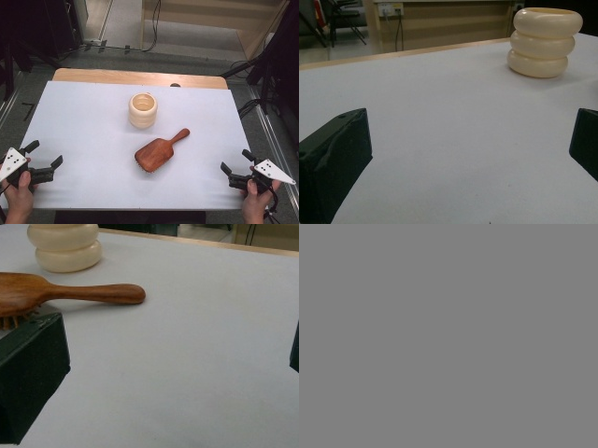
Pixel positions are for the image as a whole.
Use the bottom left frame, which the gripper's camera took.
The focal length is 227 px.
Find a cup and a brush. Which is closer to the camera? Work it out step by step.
Cup: pixel (62, 234), depth ≈ 31.0 cm
Brush: pixel (21, 295), depth ≈ 21.8 cm
Compare the depths: 21.8 < 31.0
Answer: brush
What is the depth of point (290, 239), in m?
1.33
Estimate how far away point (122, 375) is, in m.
0.18
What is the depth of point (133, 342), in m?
0.21
